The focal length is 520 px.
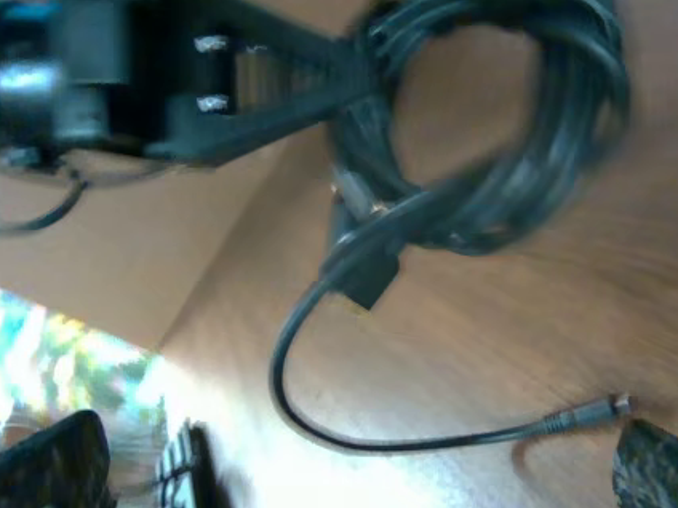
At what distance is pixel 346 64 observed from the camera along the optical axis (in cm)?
20.6

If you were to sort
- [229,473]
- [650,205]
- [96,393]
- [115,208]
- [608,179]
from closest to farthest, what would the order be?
[650,205] → [608,179] → [229,473] → [115,208] → [96,393]

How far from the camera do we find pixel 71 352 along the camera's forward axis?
2.320 metres

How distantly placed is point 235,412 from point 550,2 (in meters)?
0.481

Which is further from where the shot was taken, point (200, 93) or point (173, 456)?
point (173, 456)

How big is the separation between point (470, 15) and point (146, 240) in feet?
2.462

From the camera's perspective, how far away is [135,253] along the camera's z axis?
2.793 feet

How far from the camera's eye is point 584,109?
180mm

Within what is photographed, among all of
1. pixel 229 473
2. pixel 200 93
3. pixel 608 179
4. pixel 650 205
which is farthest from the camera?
pixel 229 473

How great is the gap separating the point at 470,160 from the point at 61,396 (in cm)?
244.4

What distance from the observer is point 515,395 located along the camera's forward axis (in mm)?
278

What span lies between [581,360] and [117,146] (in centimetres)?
23.2

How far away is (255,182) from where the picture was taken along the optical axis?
89.6 centimetres

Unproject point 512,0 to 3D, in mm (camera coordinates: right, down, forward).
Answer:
(64, -93, 188)

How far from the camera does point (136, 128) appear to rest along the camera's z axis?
186 millimetres

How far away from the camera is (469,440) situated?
28.8 cm

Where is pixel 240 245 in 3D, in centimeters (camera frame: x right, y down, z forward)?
(-15.3, -1.4, 82.4)

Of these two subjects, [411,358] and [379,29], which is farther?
[411,358]

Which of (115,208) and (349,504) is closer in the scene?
(349,504)

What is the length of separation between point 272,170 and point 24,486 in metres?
0.851

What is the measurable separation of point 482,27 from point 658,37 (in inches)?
9.51

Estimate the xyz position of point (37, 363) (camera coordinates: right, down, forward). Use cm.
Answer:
(-129.7, 47.3, 228.5)

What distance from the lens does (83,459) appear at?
0.292 feet
